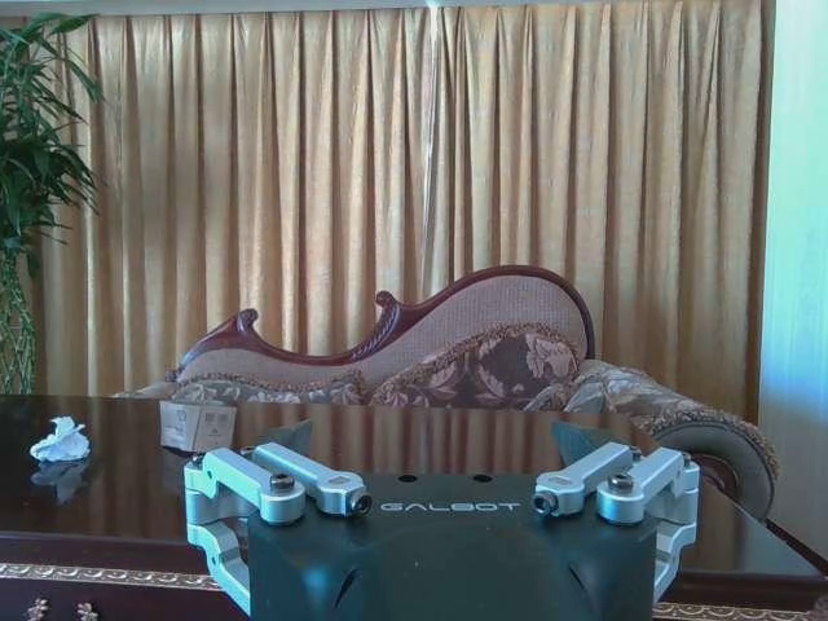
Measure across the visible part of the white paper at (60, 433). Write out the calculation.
Real span ≈ 5.0 cm
Edge pixels: (60, 417), (60, 461)
Span in pixels = 461 - 417 = 44 px
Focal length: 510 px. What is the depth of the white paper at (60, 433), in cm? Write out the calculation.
Depth = focal length × real span / span in pixels = 510 × 5.0 / 44 = 58.0 cm
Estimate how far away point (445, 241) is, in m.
2.521
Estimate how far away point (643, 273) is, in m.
2.511
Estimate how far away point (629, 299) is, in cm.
251.4
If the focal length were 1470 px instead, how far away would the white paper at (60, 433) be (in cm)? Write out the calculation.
Depth = focal length × real span / span in pixels = 1470 × 5.0 / 44 = 167.0 cm
